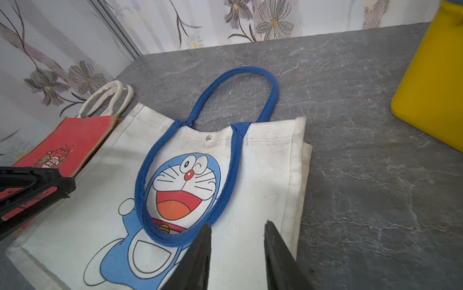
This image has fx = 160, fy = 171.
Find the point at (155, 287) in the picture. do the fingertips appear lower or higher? The fingertips are higher in the picture.
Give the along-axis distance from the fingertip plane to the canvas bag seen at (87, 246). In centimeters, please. About 7.3 cm, forward only.
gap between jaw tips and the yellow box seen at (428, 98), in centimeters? It measures 24.5 cm.
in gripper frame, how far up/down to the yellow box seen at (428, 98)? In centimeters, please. You'd move 4.7 cm up.
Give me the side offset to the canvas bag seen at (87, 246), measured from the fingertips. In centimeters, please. Something like 20.0 cm to the left.
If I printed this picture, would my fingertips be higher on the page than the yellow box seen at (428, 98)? No.
